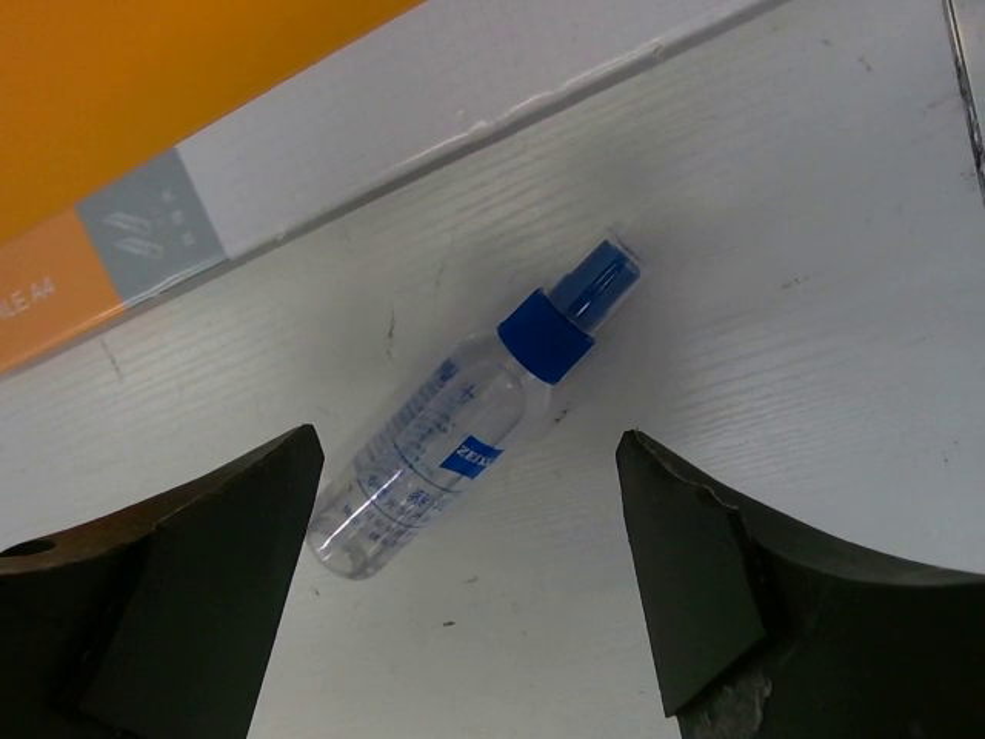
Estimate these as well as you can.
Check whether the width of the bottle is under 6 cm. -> Yep
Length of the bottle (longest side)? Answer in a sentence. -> Judging from the image, the bottle is about 13.0 cm long.
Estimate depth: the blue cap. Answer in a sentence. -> The estimated depth of the blue cap from the camera is 15.9 cm.
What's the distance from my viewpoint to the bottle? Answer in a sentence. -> The z-distance from the camera to the bottle is 16.3 cm.
